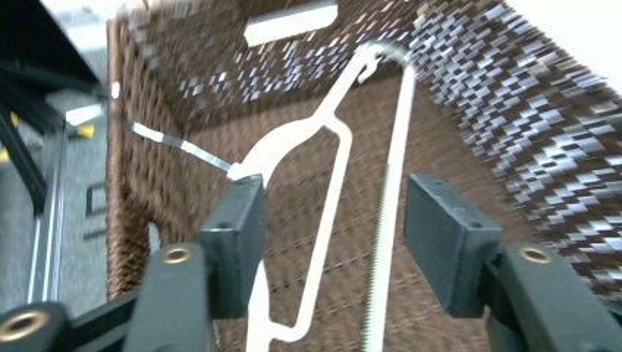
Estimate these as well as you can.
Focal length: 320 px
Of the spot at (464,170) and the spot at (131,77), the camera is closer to the spot at (131,77).
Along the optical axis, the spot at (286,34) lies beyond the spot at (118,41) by 2.6 in.
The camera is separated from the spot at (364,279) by 9.4 in.
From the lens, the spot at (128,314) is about 2.6 in away.
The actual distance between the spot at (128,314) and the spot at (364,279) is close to 7.8 in.
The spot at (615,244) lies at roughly 7.4 in from the camera.
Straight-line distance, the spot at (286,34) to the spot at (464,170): 7.7 in.
